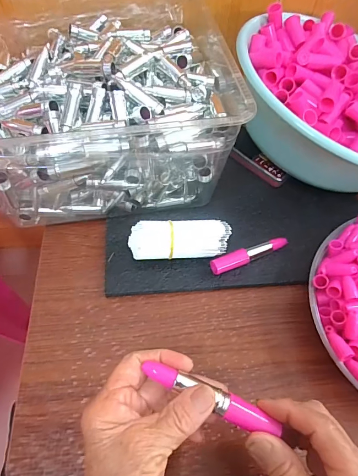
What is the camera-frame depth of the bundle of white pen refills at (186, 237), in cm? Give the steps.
Opposite edges: (127, 240), (229, 239)
Actual size parallel to the image plane ≈ 11.5 cm
Size in the image = √((229 − 127)² + (240 − 239)²) = 102 px
Focal length ≈ 340 px
Distance from the camera = focal length × actual size ÷ size in the image = 340 × 11.5 ÷ 102 = 38.3 cm
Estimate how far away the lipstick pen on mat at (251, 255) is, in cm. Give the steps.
Opposite edges: (210, 269), (287, 240)
Actual size parallel to the image plane ≈ 9.6 cm
Size in the image = √((287 − 210)² + (269 − 240)²) = 82 px
Distance from the camera = focal length × actual size ÷ size in the image = 340 × 9.6 ÷ 82 = 39.8 cm
